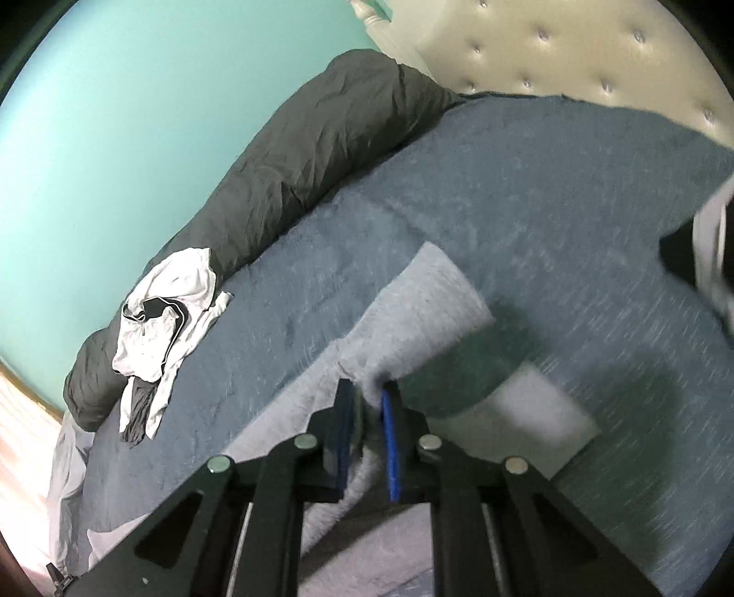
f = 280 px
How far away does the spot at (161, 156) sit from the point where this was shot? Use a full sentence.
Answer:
The distance from the camera to the spot at (161, 156) is 20.6 in.
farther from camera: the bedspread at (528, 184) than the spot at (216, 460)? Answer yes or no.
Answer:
Yes.
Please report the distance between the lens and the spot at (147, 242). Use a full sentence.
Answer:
The spot at (147, 242) sits 25.1 in from the camera.
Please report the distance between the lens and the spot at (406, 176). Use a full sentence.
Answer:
In camera coordinates, the spot at (406, 176) has a depth of 12.7 in.
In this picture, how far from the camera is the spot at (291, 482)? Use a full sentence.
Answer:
From the viewpoint of this photo, the spot at (291, 482) is 2.4 in away.
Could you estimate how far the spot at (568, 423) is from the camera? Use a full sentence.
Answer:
Relative to the camera, the spot at (568, 423) sits at a depth of 4.1 in.
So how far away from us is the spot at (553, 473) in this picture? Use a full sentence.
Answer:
The spot at (553, 473) appears at a camera distance of 3.8 in.
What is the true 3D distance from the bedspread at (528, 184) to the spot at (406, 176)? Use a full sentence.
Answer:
A string stretched from the bedspread at (528, 184) to the spot at (406, 176) would measure 6.5 in.
